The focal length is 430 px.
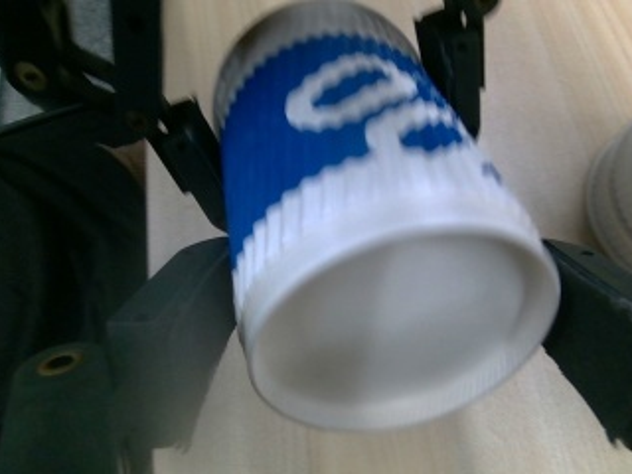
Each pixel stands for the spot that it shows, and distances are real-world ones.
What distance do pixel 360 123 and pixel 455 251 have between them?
0.103 ft

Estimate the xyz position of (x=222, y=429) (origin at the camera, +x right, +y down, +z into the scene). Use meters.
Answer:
(-0.034, 0.071, 0.161)

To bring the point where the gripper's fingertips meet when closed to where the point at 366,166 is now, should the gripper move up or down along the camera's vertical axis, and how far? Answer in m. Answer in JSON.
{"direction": "up", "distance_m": 0.019}

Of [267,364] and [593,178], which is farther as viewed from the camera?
[593,178]

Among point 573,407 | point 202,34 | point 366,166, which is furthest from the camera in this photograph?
point 202,34

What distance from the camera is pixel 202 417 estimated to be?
6.43 inches

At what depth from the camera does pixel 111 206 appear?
0.28m

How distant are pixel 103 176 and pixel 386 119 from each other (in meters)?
0.25

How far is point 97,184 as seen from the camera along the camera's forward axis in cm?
28.4

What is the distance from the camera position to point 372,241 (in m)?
0.07

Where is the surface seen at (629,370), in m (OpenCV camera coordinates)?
(0.051, 0.022, 0.066)

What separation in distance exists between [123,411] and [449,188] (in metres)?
0.06

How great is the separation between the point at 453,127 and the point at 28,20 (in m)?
0.09

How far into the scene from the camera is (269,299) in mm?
75

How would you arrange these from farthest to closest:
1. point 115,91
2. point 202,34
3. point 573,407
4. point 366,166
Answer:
1. point 202,34
2. point 573,407
3. point 115,91
4. point 366,166

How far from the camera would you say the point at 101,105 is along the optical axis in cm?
10.5

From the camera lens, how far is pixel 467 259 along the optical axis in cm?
8.0

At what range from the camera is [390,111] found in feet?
0.28

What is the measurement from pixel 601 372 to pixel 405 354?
1.45 inches

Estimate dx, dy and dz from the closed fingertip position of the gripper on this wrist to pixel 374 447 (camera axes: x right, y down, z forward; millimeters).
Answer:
(5, 68, 40)

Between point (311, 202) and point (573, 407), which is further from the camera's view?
point (573, 407)

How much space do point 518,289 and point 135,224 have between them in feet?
0.83

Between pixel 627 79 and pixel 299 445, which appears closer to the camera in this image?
pixel 299 445

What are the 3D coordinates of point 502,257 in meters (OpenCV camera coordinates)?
(0.034, 0.004, 0.075)

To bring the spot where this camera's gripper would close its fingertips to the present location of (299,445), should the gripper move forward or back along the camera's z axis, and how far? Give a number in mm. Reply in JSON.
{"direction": "forward", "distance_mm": 44}

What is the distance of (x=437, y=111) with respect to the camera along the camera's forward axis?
8.9 centimetres

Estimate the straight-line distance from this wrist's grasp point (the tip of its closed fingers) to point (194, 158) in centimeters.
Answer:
5.5
